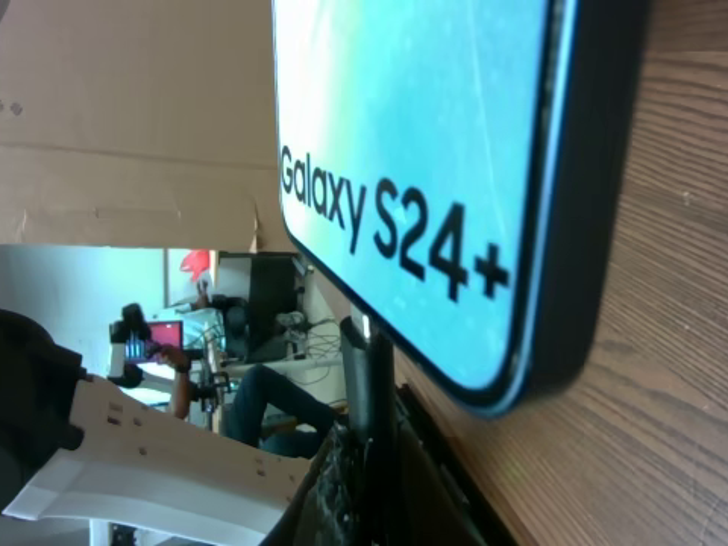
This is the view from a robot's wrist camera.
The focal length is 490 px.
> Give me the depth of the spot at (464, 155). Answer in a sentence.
The spot at (464, 155) is at a depth of 1.6 inches.
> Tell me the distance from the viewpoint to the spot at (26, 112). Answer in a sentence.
The estimated depth of the spot at (26, 112) from the camera is 27.2 inches.
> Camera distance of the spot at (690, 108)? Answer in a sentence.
The image puts the spot at (690, 108) at a depth of 10.1 inches.
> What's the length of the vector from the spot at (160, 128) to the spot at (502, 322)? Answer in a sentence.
The distance separating the spot at (160, 128) and the spot at (502, 322) is roughly 31.6 inches.
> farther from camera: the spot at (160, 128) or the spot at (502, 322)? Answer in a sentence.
Between the spot at (160, 128) and the spot at (502, 322), the more distant from the lens is the spot at (160, 128).
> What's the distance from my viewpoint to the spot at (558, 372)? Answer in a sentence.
The image puts the spot at (558, 372) at a depth of 1.5 inches.
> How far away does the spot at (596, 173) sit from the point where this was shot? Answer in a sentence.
The distance from the camera to the spot at (596, 173) is 1.3 inches.
